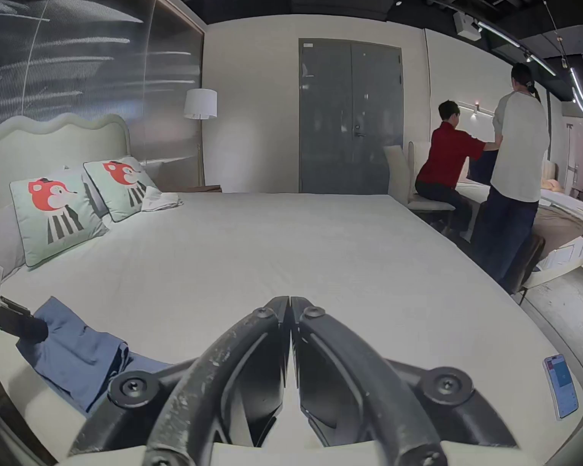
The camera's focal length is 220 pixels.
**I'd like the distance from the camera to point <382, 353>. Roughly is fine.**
1 ft

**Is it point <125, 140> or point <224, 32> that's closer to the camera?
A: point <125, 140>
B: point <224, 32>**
A

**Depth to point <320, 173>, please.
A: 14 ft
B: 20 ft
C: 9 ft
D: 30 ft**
C

